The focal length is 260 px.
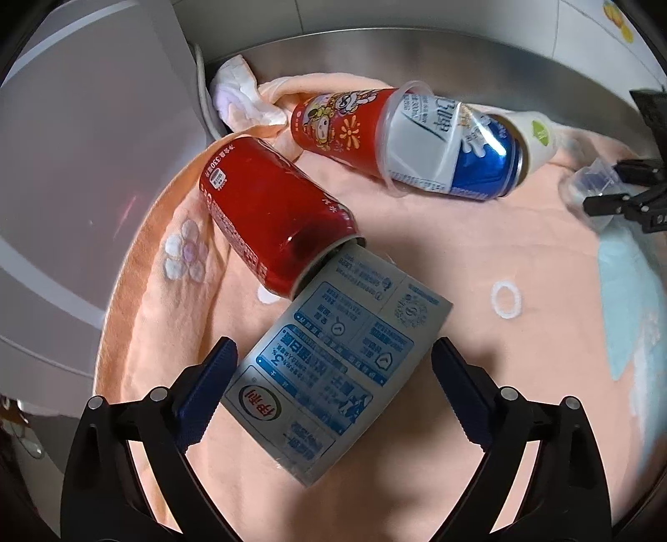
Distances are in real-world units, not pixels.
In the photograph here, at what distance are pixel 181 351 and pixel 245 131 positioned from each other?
198 millimetres

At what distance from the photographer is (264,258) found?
0.402 feet

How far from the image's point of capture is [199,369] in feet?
0.266

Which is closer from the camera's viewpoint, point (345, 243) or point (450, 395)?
point (450, 395)

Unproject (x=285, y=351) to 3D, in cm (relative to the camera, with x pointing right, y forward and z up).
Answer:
(-2.2, 10.8, -3.7)

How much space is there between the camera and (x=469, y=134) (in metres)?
0.140

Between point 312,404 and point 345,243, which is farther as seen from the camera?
point 345,243

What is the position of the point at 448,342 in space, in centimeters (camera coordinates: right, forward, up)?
(4.7, 9.7, -3.1)

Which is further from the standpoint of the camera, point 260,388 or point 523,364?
point 523,364

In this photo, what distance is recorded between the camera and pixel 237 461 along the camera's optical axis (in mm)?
115

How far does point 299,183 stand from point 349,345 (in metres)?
0.087

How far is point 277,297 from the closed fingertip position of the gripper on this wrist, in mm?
55

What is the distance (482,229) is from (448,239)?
31mm

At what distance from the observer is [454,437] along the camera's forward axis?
110 mm

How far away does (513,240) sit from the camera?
162mm

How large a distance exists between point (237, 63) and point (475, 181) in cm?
26.0

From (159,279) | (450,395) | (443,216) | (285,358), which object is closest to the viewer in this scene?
(450,395)

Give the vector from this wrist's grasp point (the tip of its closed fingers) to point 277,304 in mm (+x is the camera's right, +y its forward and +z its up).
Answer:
(-38, 34, 12)

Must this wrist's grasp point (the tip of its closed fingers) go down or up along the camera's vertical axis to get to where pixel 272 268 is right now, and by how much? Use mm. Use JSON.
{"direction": "up", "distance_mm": 35}

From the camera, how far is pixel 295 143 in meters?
0.217

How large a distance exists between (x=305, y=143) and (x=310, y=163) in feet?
0.064

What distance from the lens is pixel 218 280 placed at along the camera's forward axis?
0.547 ft

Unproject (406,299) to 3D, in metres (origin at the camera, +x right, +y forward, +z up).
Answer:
(0.032, 0.112, -0.014)

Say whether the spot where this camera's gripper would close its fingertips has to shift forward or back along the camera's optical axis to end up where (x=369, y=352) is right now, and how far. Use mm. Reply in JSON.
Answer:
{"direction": "back", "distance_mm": 27}

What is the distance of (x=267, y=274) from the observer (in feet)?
0.406

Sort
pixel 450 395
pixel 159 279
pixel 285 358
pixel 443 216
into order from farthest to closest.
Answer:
1. pixel 443 216
2. pixel 159 279
3. pixel 285 358
4. pixel 450 395

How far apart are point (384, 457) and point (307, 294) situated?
0.099 meters
